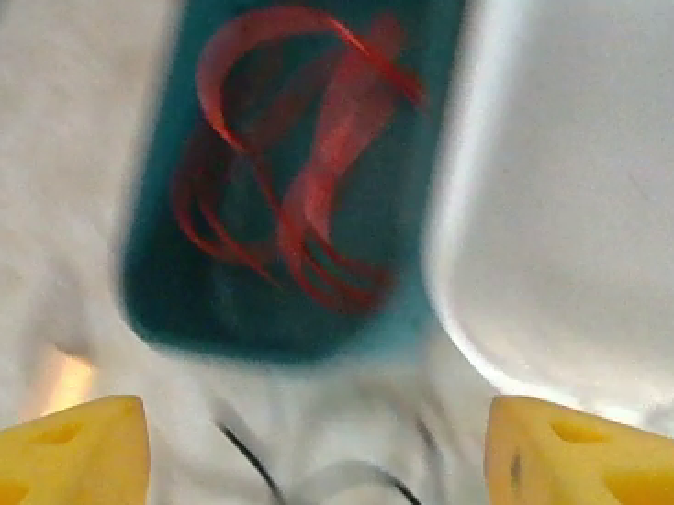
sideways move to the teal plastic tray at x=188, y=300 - 6.5 cm left
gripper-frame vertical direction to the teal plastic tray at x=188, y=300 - down
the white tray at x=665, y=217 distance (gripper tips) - 23.9 cm
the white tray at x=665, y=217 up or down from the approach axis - down
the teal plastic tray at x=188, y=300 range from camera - 37.8 cm
